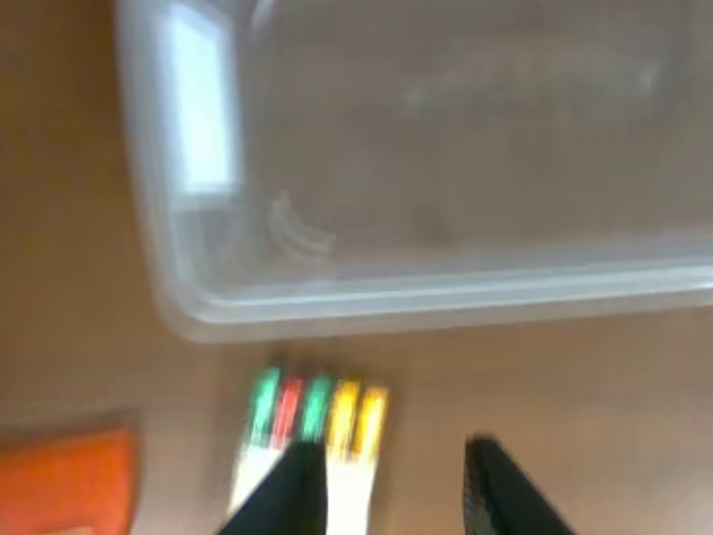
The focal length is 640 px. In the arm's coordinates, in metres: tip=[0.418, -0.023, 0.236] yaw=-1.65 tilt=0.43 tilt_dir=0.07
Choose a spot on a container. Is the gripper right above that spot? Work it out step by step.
Container: pixel (513, 103)
Where the gripper would land: (429, 294)
Error right in the image ≈ 0.042 m
Error up in the image ≈ 0.101 m
Image right, in the arm's axes = (cos(yaw), sin(yaw)) = (cos(-1.65), sin(-1.65)) = (-0.079, -0.997)
Image up, in the arm's axes = (-sin(yaw), cos(yaw)) = (0.997, -0.079)
Move = error right × image right + error up × image up = 0.042 × (-0.079, -0.997) + 0.101 × (0.997, -0.079) = (0.097, -0.050) m
Target = tip + move = (0.418, -0.023) + (0.097, -0.050) = (0.515, -0.073) m
Distance to move = √(0.097² + (-0.050)²) = 0.109 m
Lined up (within 0.02 m)? 0.109 ≥ 0.02, so no
